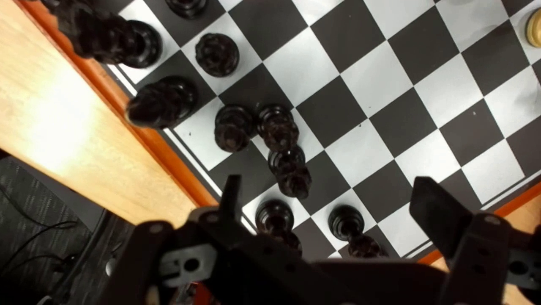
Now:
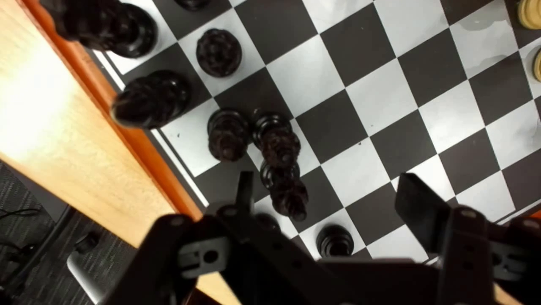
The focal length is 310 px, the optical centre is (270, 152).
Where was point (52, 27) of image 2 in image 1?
[71, 49]
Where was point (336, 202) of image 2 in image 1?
[343, 183]
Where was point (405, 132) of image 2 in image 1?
[403, 110]
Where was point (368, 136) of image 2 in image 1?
[367, 118]
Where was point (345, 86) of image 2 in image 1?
[339, 73]
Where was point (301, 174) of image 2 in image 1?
[307, 160]
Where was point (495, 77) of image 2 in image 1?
[488, 47]
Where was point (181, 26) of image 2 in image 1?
[182, 35]
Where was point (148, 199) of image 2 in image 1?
[170, 195]
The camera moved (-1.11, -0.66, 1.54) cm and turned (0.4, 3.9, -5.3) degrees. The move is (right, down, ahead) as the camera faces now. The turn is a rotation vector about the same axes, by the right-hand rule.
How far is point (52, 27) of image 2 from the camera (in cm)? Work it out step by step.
In image 1: (71, 49)
Lens distortion: small
Without the rotation = (71, 49) rotated by (-0.4, -3.9, 5.3) degrees = (51, 27)
Parallax in x = 51 - 52 = -1 px, too small to triangulate
Depth by eye: about 18.7 cm
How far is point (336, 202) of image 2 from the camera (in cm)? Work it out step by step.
In image 1: (343, 183)
Lens distortion: small
Without the rotation = (343, 183) rotated by (-0.4, -3.9, 5.3) degrees = (318, 190)
Parallax in x = 318 - 336 = -18 px
Pixels from centre = 318 - 270 = 48 px
Depth = (focal length * move right - pixels from centre * move ahead) / parallax = (310 * (-1.11) - 48 * 1.54) / (-18) = (-344.1 - 73.92) / (-18) = -418.02 / (-18) = 23.2 cm
